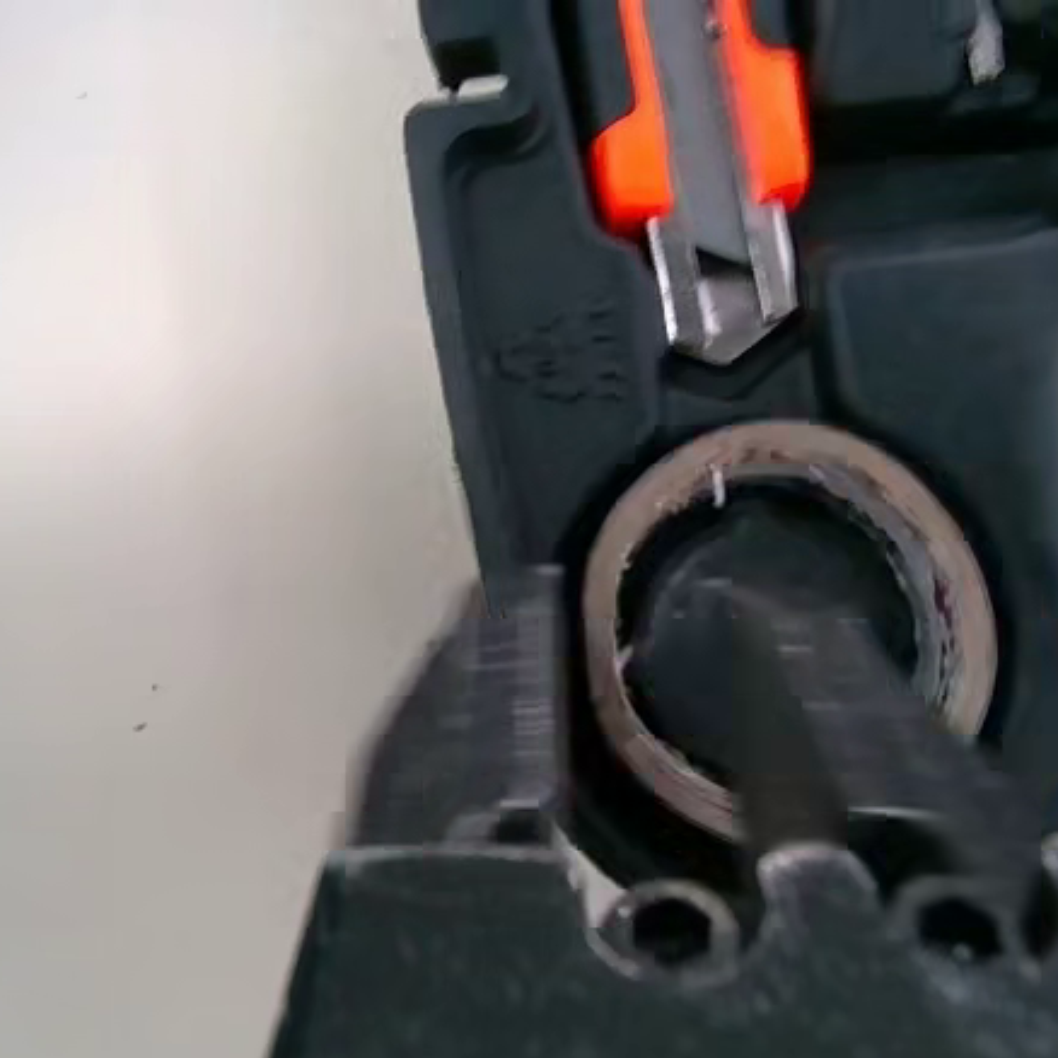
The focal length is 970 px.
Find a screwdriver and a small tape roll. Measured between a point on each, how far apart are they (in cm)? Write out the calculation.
Screwdriver: at (687, 95), depth ≈ 12.5 cm
Small tape roll: at (822, 460), depth ≈ 11.9 cm
Offset in the image plane ≈ 5.1 cm
Depth offset = 12.5 - 11.9 = 0.6 cm
Total distance = √(offset in the image plane² + depth offset²) = √(5.1² + 0.6²) = 5.1 cm
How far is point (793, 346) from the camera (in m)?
0.13
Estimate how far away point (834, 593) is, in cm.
12.4
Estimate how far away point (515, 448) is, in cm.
11.8
